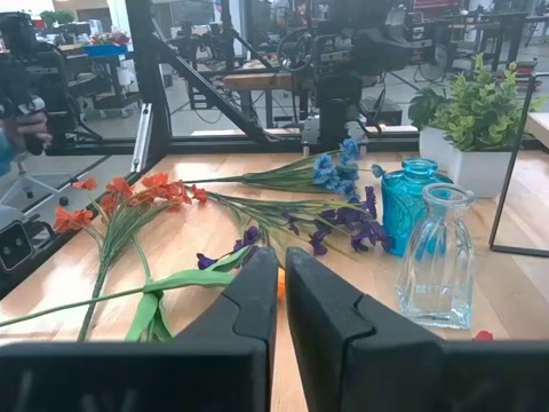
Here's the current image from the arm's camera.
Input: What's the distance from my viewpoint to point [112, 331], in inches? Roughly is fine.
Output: roughly 12 in
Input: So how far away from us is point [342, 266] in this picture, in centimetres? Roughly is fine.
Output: roughly 39 cm
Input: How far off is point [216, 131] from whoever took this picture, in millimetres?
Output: roughly 839 mm
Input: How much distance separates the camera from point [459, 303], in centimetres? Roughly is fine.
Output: roughly 31 cm
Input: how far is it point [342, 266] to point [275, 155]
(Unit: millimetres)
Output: roughly 384 mm
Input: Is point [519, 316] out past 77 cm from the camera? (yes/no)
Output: no
